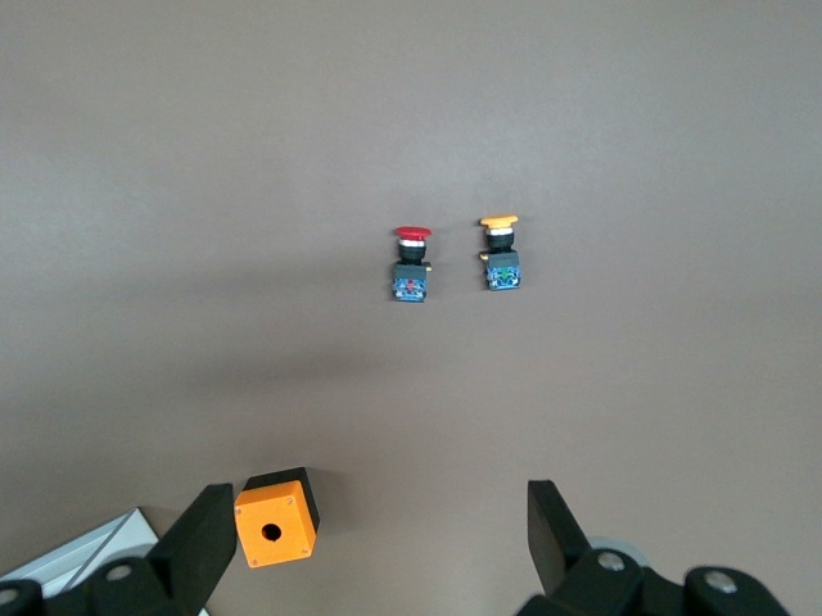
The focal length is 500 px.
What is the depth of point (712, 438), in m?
0.591
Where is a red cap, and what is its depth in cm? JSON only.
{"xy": [418, 234], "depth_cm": 51.0}
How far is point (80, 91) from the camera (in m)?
0.506
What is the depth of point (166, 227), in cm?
53.5
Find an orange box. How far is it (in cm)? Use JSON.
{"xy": [275, 507], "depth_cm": 53.3}
